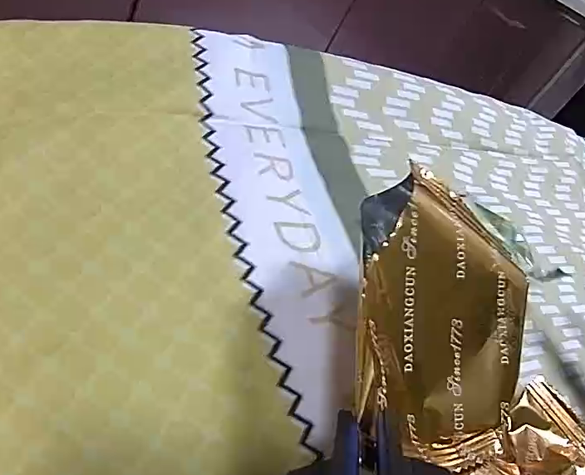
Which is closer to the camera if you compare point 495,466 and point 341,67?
Point 495,466 is nearer the lens.
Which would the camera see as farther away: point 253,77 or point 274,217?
Point 253,77 is further.
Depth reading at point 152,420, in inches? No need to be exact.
It's about 5 in away.
